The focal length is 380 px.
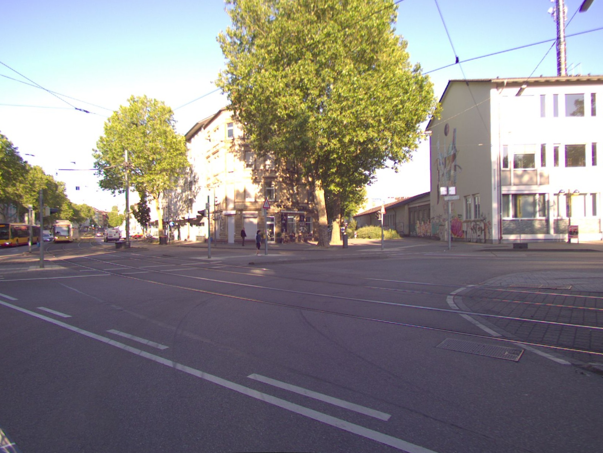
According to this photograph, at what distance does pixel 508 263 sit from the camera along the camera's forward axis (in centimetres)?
1590

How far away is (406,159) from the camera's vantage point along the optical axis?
37264 mm

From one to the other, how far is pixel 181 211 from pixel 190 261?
143 feet

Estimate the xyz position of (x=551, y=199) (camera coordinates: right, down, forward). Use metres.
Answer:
(18.91, -2.02, 30.00)

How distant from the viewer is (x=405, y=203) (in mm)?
55191

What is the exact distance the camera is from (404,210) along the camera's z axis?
54051 mm

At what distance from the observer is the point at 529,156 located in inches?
1421

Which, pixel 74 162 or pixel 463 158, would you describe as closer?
pixel 74 162

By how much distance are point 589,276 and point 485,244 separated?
19.3m

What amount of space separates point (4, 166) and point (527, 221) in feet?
211

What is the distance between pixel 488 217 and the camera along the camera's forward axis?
3067 centimetres

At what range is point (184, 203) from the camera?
59.4 meters

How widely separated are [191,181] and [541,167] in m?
43.7

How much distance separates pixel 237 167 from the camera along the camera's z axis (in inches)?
1636

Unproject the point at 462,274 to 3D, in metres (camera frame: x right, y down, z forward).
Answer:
(5.27, 1.52, 12.75)

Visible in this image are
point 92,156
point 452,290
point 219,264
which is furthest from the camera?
point 92,156

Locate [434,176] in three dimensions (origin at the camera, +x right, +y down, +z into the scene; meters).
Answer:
(14.43, -5.29, 42.14)

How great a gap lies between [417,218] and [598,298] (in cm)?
4281

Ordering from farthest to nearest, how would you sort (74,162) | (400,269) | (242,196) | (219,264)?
(242,196), (74,162), (219,264), (400,269)

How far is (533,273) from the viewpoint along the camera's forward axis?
12438mm

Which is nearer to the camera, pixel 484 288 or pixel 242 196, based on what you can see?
pixel 484 288

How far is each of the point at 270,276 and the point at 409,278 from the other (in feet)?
14.8
